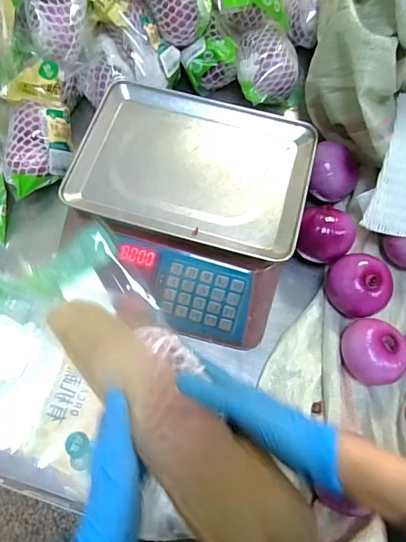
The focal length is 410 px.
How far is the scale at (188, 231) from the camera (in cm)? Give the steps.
Opposite edges: (59, 186), (295, 245)
Actual span ≈ 36.1 cm
Apparent span = √((295 - 59)² + (245 - 186)²) = 243 px
Depth = focal length · actual span / apparent span = 410 · 36.1 / 243 = 60.9 cm
